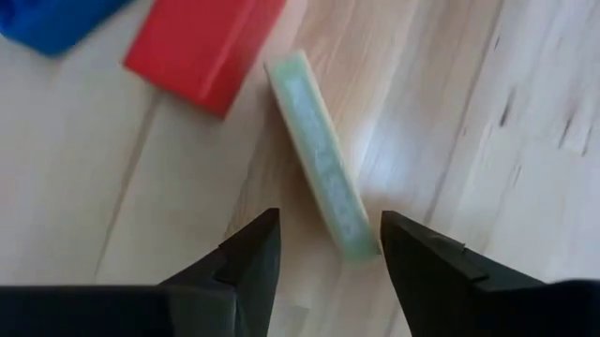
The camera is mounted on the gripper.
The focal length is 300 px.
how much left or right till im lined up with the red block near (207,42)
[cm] Roughly 4.1cm to the left.
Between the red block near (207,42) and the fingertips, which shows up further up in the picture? In the picture, the red block near (207,42) appears further up.
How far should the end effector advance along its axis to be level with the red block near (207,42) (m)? 0.008m or so.
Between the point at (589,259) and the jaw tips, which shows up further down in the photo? In the photo, the point at (589,259) appears further down.
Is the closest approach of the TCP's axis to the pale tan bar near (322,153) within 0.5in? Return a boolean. False
